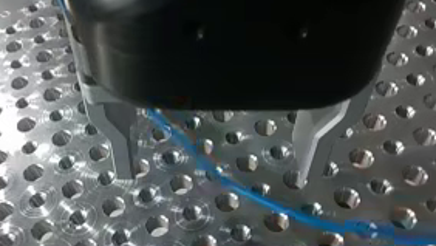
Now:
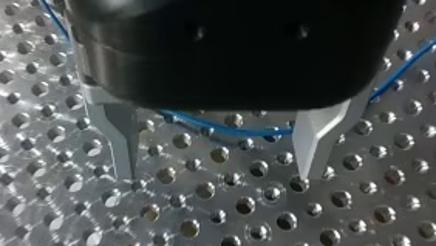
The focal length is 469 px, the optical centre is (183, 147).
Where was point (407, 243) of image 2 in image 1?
out of view
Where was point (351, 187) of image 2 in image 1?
out of view
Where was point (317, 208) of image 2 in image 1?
out of view
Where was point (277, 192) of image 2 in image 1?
out of view
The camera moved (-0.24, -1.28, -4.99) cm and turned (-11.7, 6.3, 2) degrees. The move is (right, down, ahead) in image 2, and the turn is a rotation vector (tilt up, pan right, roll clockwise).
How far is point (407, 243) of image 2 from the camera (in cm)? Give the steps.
Match in image 1: out of view, so can't triangulate
Estimated depth ≈ 21.0 cm
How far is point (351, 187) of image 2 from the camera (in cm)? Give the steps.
Match in image 1: out of view, so can't triangulate
Estimated depth ≈ 22.1 cm
